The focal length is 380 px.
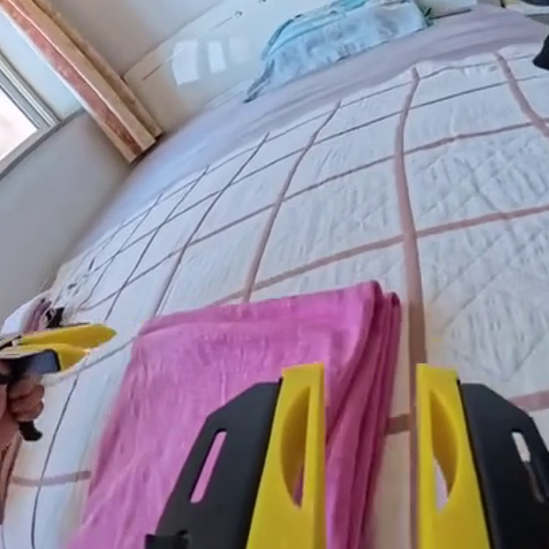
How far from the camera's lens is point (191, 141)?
1.547 metres

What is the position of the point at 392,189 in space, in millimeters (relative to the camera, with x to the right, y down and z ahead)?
(119, -96, 402)

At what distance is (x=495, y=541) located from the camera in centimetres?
4.8

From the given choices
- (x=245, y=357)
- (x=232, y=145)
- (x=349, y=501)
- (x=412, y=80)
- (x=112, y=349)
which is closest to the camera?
(x=349, y=501)

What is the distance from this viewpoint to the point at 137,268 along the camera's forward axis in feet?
2.339

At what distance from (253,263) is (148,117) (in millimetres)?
2021

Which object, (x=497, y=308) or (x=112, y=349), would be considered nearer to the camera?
(x=497, y=308)

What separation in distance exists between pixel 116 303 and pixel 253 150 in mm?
427

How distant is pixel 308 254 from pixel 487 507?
0.338 metres

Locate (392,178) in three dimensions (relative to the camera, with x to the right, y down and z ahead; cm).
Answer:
(12.5, -11.3, 42.2)

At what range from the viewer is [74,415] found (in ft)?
1.587

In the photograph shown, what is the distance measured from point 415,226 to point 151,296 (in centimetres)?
38.4

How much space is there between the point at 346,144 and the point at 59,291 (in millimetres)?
957

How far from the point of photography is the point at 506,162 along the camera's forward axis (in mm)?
339

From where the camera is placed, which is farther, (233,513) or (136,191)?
(136,191)

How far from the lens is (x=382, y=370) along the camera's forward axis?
0.225 metres

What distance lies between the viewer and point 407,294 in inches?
10.67

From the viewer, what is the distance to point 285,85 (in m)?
1.428

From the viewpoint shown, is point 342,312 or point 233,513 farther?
point 342,312

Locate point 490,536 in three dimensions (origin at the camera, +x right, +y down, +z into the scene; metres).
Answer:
(0.039, 0.047, 0.050)

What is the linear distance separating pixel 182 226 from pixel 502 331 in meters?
0.611

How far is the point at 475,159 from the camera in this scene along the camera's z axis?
1.211 feet

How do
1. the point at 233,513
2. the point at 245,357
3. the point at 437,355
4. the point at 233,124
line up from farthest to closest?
the point at 233,124
the point at 245,357
the point at 437,355
the point at 233,513
